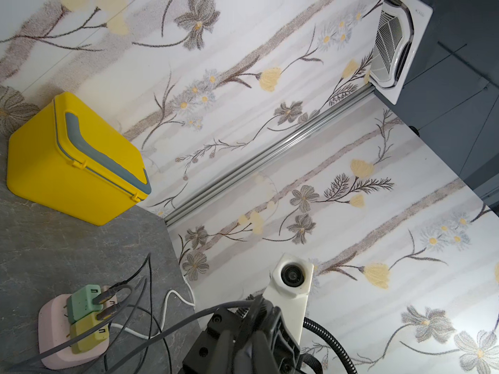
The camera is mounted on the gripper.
end effector tip to the pink power strip distance ... 392 millimeters
the plug at pixel 81,305 left/right of gripper ... left
camera depth of the plug at pixel 81,305 ... 369 millimeters
